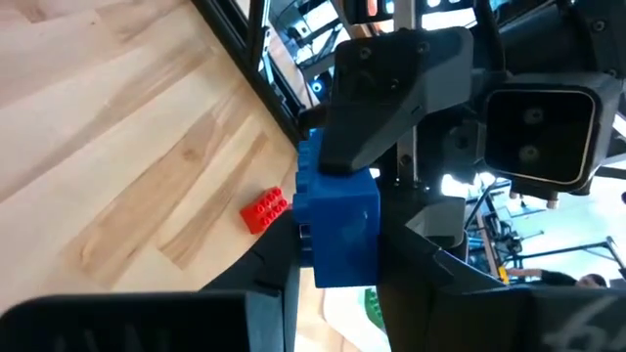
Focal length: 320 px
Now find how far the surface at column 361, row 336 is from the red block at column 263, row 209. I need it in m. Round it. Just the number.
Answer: 0.27
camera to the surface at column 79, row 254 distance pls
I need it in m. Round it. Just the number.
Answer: 0.21
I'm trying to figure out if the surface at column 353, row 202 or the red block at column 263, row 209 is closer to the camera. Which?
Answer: surface at column 353, row 202
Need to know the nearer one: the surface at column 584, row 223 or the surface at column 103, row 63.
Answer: surface at column 103, row 63
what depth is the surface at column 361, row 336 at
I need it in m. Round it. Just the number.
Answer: 0.48
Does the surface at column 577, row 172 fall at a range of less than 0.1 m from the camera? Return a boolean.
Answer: false
